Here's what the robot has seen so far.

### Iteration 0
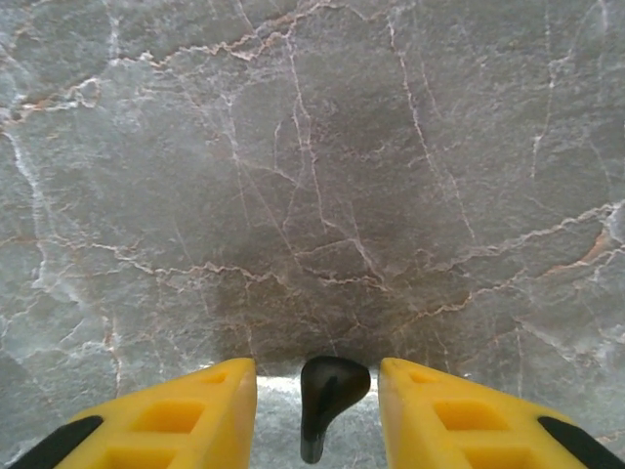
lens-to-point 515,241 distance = 0.085 metres.

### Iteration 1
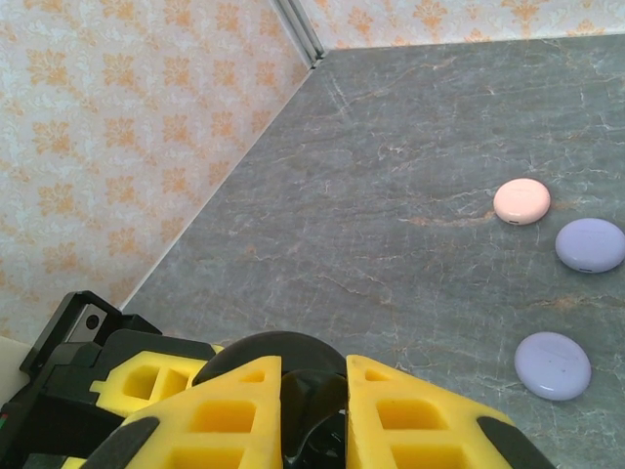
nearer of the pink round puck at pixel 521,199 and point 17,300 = The pink round puck at pixel 521,199.
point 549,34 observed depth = 0.509 metres.
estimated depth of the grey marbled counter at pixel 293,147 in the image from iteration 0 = 0.085 metres.
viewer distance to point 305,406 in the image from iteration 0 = 0.090 metres.
